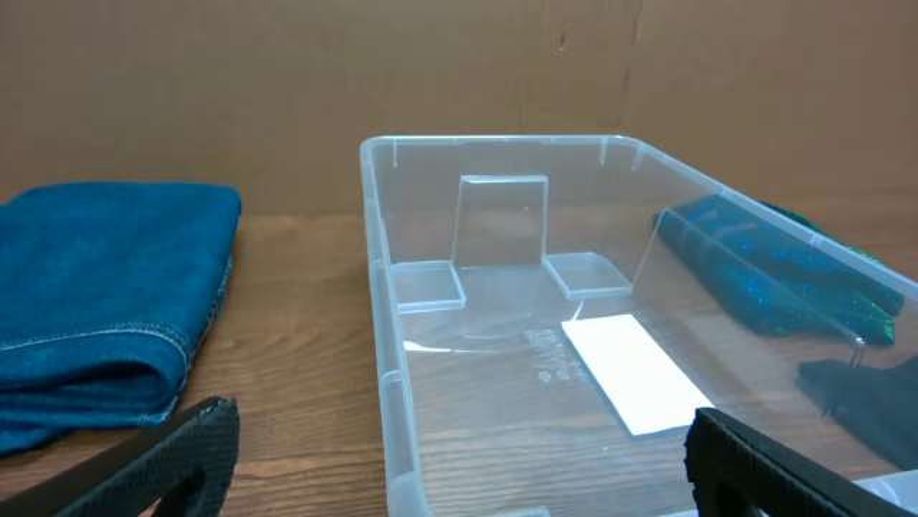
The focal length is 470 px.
Q: How far from the tips of my gripper is the container @ x=540, y=231?
A: 40.5 cm.
Q: Q: lateral offset of the denim @ x=116, y=249 from the end effector's fingertips.
A: 28.7 cm left.
Q: Give the distance from the end effector fingertips to the white label @ x=654, y=397.
A: 29.1 cm.
Q: In the direction the gripper is pointing, how far off is the denim @ x=116, y=249?
A: 27.7 cm.
